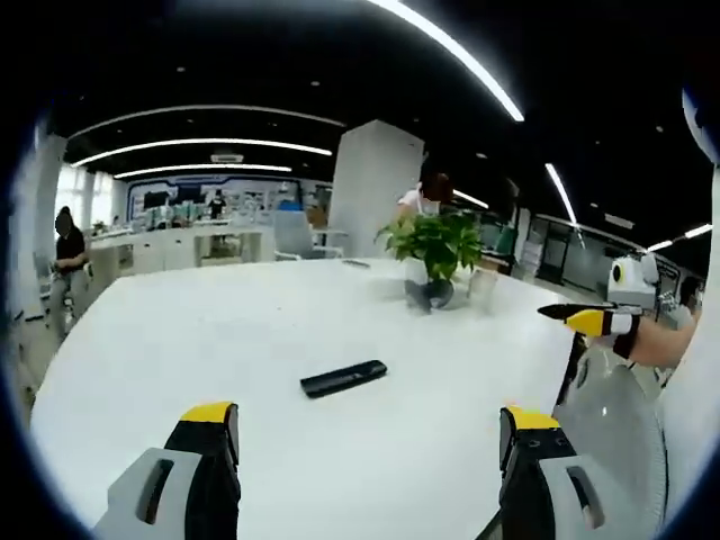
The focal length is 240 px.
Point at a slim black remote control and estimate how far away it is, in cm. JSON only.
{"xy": [341, 379], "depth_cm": 36.3}
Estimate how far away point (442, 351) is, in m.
0.50
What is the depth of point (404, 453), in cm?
24.8
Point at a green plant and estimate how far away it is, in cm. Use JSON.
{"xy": [443, 241], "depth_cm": 71.8}
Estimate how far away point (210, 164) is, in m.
3.20
